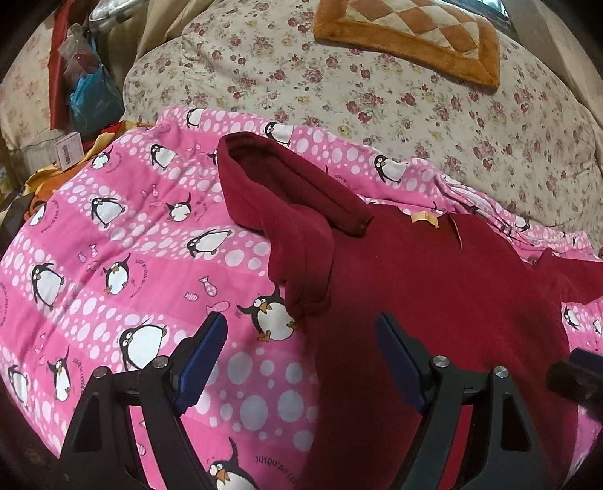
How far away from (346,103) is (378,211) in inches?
8.64

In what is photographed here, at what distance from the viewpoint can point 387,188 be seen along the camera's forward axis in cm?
34.1

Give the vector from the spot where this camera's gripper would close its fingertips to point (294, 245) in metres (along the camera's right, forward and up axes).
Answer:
(-0.004, 0.023, 0.039)

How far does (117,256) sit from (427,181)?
1.522 feet

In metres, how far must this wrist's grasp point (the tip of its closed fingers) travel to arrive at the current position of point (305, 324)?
0.052

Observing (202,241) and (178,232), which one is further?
(178,232)

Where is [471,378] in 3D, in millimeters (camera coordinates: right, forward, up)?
(64, 60, -47)

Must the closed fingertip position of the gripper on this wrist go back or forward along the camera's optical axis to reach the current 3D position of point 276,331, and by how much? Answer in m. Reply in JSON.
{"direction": "forward", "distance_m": 0.042}

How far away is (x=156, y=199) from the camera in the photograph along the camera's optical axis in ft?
0.981

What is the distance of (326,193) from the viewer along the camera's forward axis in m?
0.225

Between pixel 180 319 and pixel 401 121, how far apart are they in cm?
43.6

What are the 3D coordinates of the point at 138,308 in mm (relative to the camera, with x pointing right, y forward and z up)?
(-154, 175, -53)

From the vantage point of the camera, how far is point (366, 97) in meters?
0.338

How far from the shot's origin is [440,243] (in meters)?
0.280

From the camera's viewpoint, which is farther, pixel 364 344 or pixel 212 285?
pixel 212 285

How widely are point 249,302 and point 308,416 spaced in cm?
10.6

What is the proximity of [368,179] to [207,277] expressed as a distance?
0.276 meters

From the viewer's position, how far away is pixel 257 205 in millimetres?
152

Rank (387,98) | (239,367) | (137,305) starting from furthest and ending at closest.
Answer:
(387,98), (137,305), (239,367)

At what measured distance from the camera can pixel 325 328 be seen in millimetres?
156

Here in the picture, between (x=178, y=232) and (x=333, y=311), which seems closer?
(x=333, y=311)

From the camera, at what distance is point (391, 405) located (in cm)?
11.9

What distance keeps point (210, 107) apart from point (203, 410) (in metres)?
0.499

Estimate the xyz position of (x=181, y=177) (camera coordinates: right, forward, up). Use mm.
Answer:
(-198, 330, 123)

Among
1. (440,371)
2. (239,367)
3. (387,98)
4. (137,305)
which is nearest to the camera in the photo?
(440,371)

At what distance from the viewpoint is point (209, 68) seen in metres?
0.377

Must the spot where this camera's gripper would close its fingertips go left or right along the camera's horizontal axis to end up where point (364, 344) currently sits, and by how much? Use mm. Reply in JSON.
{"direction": "right", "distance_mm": 44}
